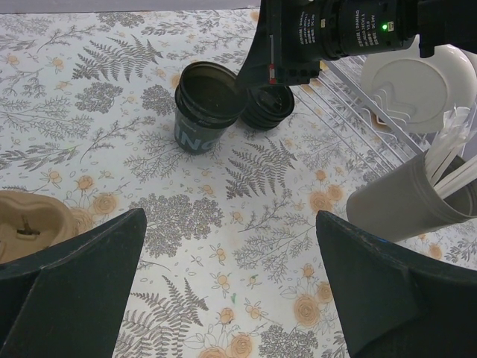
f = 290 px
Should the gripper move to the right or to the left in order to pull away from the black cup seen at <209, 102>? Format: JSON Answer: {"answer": "right"}
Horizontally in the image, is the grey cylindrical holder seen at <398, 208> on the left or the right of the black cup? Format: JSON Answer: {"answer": "right"}
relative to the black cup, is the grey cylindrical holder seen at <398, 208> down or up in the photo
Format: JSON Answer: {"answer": "down"}
